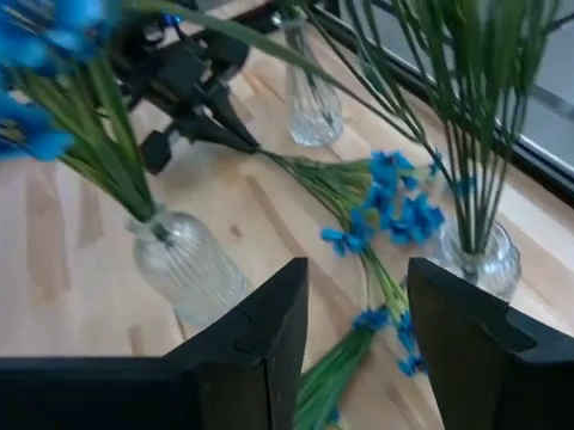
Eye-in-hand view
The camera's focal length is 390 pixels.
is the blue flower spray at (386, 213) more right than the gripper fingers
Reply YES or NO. YES.
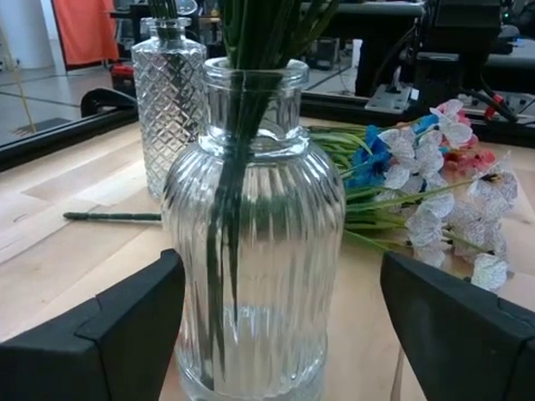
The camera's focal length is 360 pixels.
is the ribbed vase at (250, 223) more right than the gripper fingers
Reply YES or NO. NO.
